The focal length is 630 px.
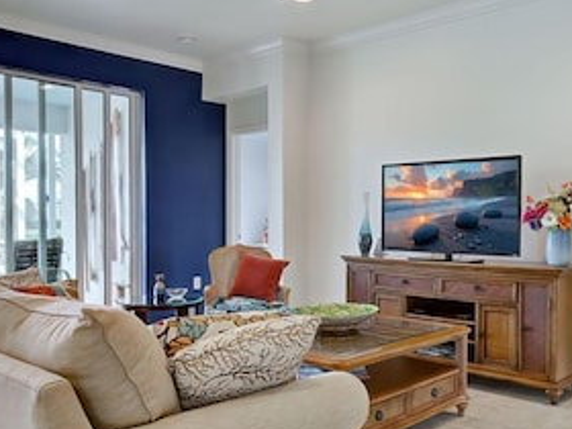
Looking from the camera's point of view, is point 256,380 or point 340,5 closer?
point 256,380

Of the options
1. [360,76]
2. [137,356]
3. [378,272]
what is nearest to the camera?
[137,356]

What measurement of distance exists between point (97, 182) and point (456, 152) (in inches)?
129

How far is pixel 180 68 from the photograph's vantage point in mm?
6646

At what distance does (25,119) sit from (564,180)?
4.34 metres

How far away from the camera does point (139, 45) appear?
6.22 m

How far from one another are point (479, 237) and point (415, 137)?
1.19m

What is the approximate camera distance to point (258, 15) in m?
5.30

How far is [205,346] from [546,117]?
3.54 metres

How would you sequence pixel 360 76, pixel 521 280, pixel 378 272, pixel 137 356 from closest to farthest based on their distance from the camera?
pixel 137 356 < pixel 521 280 < pixel 378 272 < pixel 360 76

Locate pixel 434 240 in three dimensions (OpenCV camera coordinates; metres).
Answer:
(1.11, 0.20, 4.63)

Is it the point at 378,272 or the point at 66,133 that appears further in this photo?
the point at 66,133

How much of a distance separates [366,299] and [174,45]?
10.2 ft

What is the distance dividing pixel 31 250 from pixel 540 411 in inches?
169

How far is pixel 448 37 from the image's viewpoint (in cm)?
501

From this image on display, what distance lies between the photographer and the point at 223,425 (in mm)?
1554

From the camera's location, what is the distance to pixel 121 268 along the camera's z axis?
615 centimetres

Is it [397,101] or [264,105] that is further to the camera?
[264,105]

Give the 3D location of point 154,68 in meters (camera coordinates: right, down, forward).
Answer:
(-1.25, -1.38, 6.45)

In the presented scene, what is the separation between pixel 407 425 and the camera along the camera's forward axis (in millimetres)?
3027

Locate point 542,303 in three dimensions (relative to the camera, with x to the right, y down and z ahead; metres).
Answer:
(1.59, 0.55, 3.75)

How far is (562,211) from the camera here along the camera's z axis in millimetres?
3824

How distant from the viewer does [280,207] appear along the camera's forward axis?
593 cm
